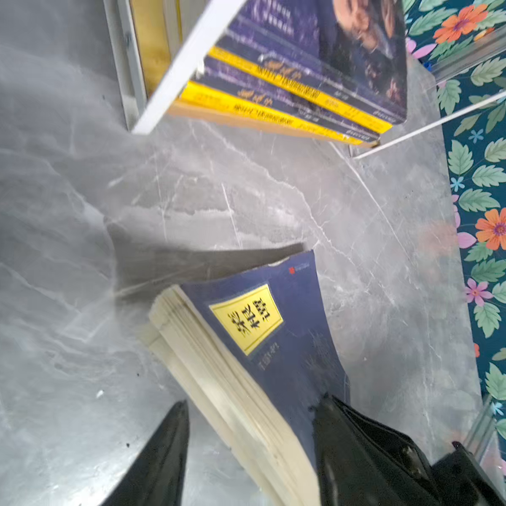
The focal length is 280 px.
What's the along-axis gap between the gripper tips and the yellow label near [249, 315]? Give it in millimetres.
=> 87 mm
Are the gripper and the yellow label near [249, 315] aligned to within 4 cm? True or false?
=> true
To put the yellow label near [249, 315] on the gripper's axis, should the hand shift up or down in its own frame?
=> down
